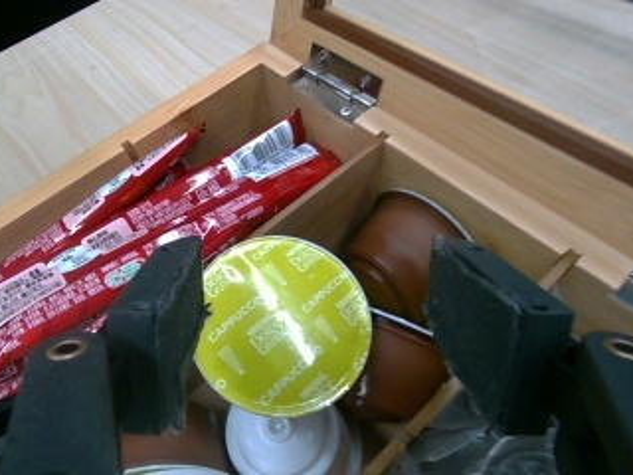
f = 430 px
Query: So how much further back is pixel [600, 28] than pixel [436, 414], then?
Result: Relative to pixel [436, 414], pixel [600, 28] is further back by 19.6 centimetres.
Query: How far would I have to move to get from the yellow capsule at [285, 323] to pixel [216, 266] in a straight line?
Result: The vector from the yellow capsule at [285, 323] to pixel [216, 266] has a length of 2.7 centimetres.
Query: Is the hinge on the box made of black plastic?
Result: No, the hinge is silver-coloured metal.
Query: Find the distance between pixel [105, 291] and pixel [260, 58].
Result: The straight-line distance between pixel [105, 291] and pixel [260, 58] is 11.9 centimetres.
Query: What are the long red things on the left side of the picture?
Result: Red stick-shaped packets.
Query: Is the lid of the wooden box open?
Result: Yes, it's open.
